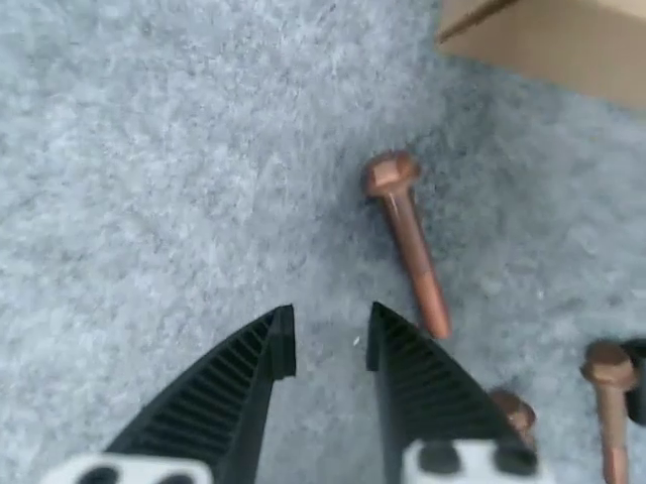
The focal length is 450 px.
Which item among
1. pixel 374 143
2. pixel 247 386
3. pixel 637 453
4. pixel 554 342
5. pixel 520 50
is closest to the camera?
pixel 247 386

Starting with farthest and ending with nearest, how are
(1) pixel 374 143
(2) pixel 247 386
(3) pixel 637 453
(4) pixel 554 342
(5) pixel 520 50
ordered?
1. (3) pixel 637 453
2. (4) pixel 554 342
3. (1) pixel 374 143
4. (5) pixel 520 50
5. (2) pixel 247 386

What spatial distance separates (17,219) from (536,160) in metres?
0.187

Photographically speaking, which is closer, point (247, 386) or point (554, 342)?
point (247, 386)

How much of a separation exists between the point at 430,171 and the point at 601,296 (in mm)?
93

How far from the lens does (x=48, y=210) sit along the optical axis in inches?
6.05

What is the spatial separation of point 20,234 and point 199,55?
0.085 meters

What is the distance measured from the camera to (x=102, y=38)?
0.145 metres

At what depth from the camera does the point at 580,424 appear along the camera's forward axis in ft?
0.670

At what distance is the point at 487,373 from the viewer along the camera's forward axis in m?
0.192

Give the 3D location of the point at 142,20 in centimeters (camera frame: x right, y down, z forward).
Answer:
(-5.7, -7.1, 14.6)

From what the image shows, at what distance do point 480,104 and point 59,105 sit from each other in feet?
0.474

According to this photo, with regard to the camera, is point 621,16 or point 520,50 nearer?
point 621,16

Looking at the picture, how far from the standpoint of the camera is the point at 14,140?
0.148 meters

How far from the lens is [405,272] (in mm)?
176

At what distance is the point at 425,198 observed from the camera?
0.562ft

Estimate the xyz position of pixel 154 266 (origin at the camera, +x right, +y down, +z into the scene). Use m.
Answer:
(-0.060, 0.009, 0.163)

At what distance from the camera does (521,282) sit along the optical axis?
184 mm

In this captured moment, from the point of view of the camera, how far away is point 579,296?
18.9cm

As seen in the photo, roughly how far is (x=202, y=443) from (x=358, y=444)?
12.4 centimetres

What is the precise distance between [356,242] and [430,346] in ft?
0.225

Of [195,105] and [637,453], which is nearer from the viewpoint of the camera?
[195,105]

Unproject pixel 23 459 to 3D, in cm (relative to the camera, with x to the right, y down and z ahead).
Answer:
(-11.3, 8.2, 17.1)
